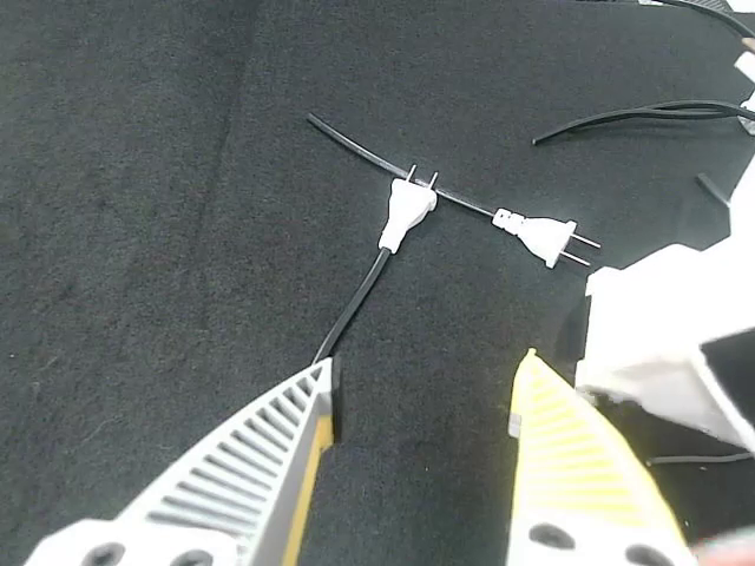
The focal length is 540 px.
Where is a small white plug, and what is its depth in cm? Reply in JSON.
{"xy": [409, 203], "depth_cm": 27.4}
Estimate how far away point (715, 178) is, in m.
0.305
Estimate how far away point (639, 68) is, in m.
0.356
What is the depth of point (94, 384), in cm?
22.4
